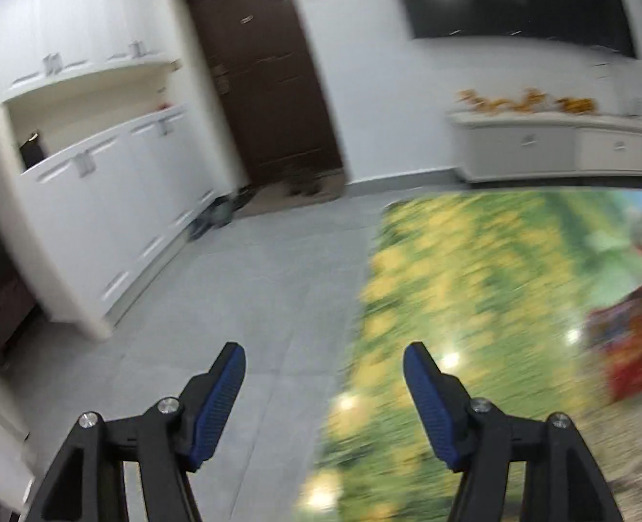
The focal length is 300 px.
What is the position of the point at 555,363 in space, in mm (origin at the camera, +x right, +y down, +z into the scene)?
(175, 75, 160)

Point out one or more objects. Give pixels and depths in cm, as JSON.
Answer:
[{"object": "brown door", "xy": [261, 73], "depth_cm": 193.7}]

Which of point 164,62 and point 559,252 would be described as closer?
point 559,252

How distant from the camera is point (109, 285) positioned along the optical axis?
50.72 inches

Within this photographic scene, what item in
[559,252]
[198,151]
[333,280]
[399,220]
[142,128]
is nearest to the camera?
[559,252]

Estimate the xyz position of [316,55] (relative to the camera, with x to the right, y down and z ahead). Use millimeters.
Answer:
(-29, -1100, 1310)

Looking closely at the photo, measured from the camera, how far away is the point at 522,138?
1060mm

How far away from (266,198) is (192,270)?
84.8 centimetres

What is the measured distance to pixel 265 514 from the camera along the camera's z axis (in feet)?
1.520

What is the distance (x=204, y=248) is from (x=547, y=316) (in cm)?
183.1

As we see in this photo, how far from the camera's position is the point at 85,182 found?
3.734ft

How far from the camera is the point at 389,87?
1.340 meters

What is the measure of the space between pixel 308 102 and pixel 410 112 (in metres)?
0.928

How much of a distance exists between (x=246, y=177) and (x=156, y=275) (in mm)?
1222

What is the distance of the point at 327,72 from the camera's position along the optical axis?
135.7cm

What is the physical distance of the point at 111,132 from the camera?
1.282m

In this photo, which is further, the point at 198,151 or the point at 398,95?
the point at 198,151

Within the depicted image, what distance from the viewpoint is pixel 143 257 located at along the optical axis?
5.052 feet
